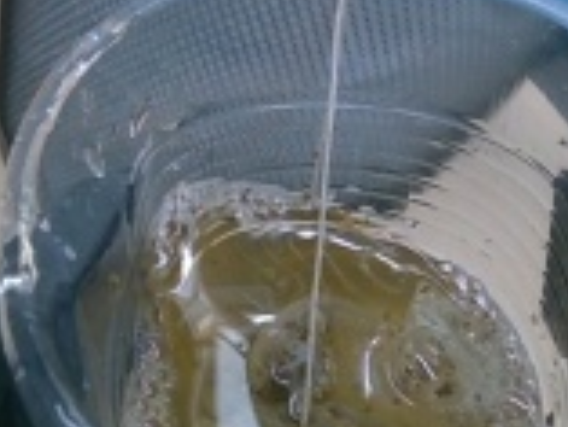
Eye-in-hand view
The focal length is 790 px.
What distance separates point column 352, row 66 from the camera? Roughly is fine.
Answer:
The camera is separated from point column 352, row 66 by 0.14 metres.
Please determine how far apart point column 363, row 113 and point column 352, row 66 are. Roughly is fine.
Answer:
Measured in 3D, the distance from point column 363, row 113 to point column 352, row 66 is 0.01 metres.
what depth is point column 356, row 182 at
Roughly is fine.
Answer:
Point column 356, row 182 is at a depth of 0.16 metres.
Checking: how far is point column 439, row 146 from my camera right now? Roughly is fine.
Answer:
From the lens, point column 439, row 146 is about 0.15 metres away.
the depth at point column 457, row 66? Roughly is fine.
Answer:
The depth of point column 457, row 66 is 0.14 metres.
Less than 0.085 metres from the camera: is that where point column 363, row 113 is?
Answer:
no
Tell me how far into the scene point column 421, row 103 sits, measured from the camera. Roughly is fine.
Answer:
Relative to the camera, point column 421, row 103 sits at a depth of 0.15 metres.
